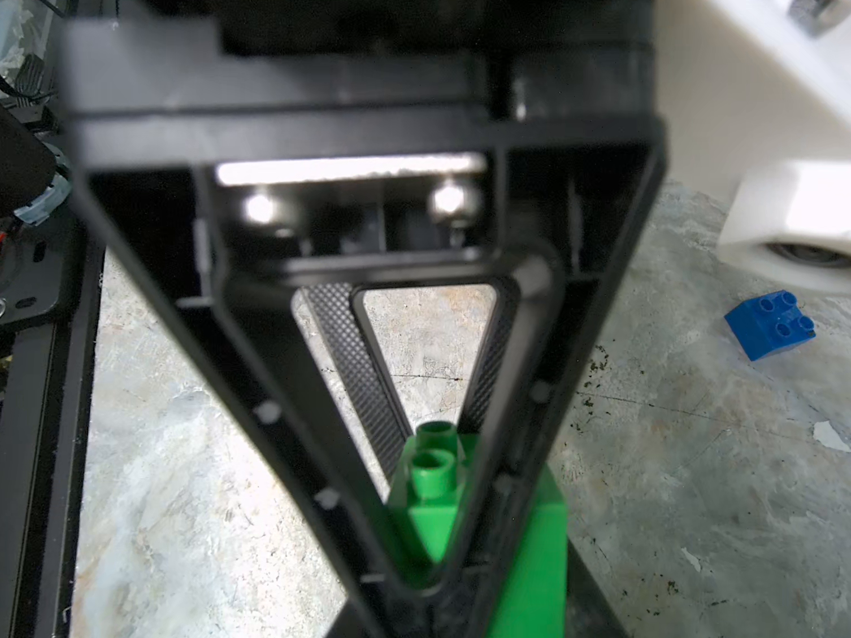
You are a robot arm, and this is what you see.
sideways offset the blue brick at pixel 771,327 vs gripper right 0.19 m
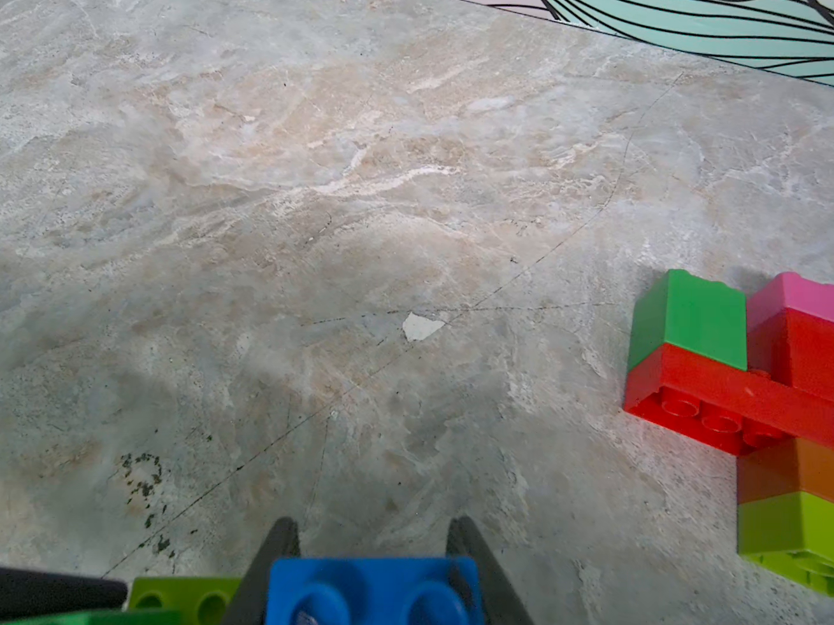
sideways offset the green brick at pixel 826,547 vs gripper right 0.16 m
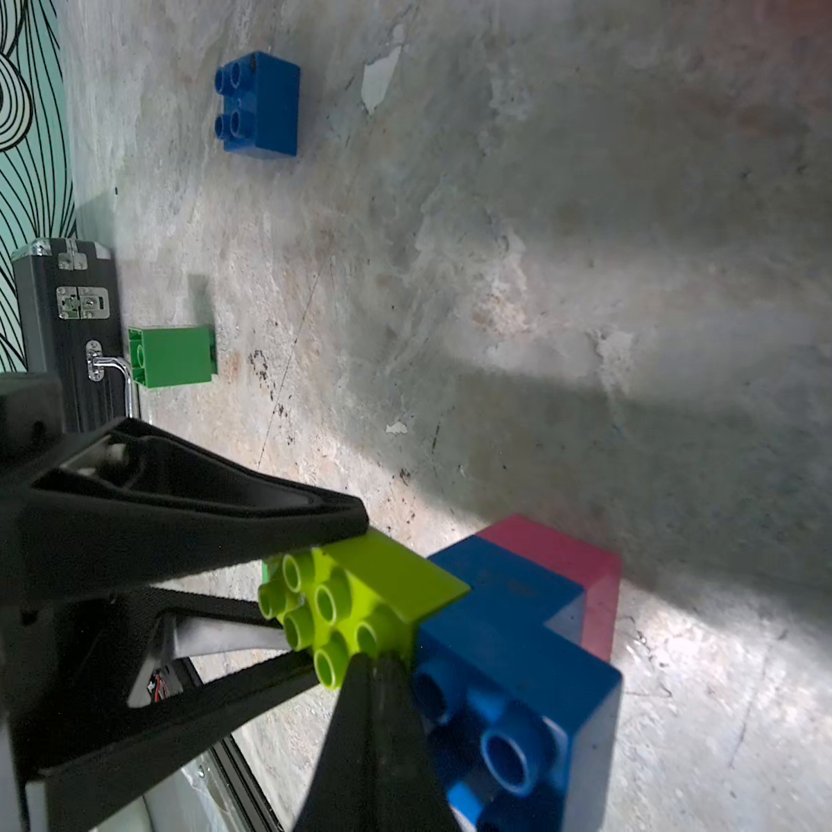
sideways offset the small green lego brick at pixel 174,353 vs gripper left 0.12 m
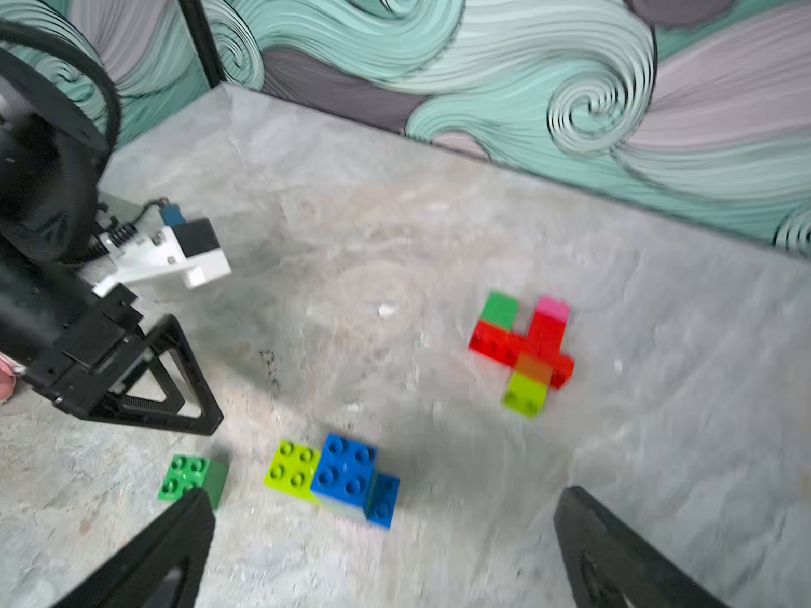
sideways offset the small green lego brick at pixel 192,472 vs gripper left 0.16 m
